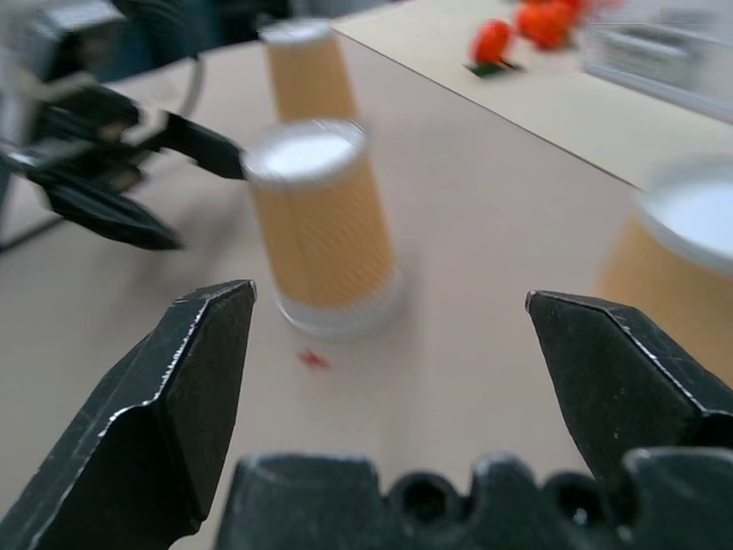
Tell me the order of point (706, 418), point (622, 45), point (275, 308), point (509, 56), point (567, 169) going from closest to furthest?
point (706, 418) → point (275, 308) → point (567, 169) → point (622, 45) → point (509, 56)

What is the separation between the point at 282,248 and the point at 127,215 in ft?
0.288

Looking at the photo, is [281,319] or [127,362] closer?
[127,362]

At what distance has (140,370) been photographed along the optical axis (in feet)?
0.201

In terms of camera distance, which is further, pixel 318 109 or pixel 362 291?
pixel 318 109

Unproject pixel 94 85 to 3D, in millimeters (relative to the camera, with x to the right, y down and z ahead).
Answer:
(-142, -100, 240)

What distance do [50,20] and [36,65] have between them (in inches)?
0.92

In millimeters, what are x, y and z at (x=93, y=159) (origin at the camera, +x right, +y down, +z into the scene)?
(-146, -62, 246)

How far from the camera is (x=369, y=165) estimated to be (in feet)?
0.644

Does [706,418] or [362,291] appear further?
[362,291]

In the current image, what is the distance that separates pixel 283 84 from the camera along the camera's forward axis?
0.332 m

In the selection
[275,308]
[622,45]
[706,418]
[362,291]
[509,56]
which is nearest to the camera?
[706,418]

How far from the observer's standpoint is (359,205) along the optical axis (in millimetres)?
190

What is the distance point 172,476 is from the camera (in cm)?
6.2

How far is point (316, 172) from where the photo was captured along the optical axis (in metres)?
0.177

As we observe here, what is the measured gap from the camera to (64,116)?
0.230 metres

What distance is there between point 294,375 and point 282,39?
0.779 ft

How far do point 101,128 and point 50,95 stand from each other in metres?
0.026

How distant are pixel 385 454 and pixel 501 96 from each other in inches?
13.48

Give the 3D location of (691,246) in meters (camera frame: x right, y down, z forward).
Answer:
(0.092, -0.007, 0.126)

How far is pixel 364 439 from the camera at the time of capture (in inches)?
6.97

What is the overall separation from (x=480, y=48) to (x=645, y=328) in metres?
0.423

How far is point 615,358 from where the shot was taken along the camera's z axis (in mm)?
71
